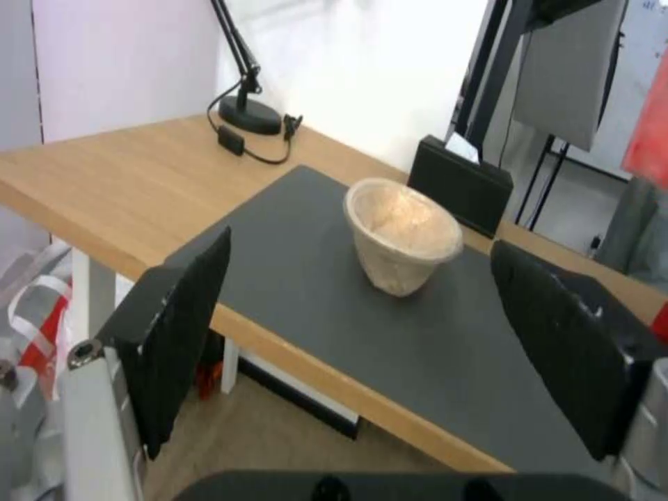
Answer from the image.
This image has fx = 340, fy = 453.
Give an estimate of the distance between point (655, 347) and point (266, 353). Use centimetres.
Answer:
roughly 30.2 centimetres
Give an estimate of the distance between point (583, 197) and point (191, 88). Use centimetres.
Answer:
roughly 283.4 centimetres
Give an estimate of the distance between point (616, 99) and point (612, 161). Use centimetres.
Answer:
roughly 31.0 centimetres
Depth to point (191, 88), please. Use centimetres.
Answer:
roughly 100.9 centimetres
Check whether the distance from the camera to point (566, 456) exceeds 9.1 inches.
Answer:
yep
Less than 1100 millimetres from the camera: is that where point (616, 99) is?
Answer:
nope
